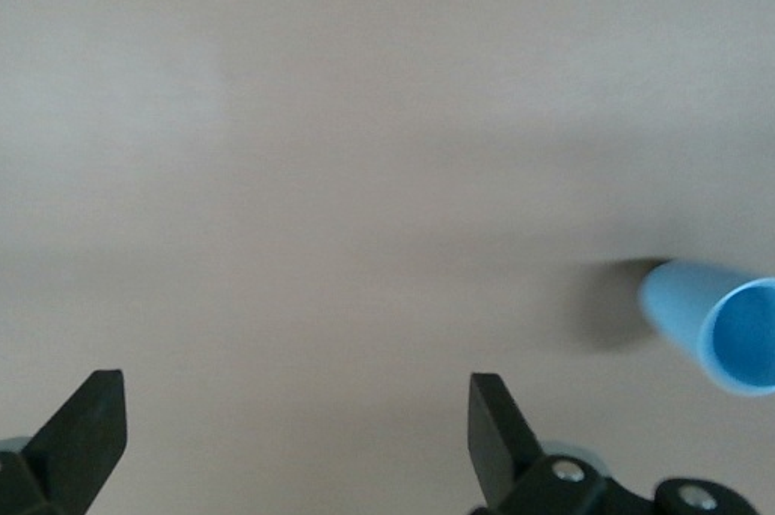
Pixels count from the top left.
| the blue cup at pixel (742, 324) lateral position vs fingertips | right 321 millimeters |
| forward reach from fingertips to the blue cup at pixel (742, 324) | 272 millimeters |
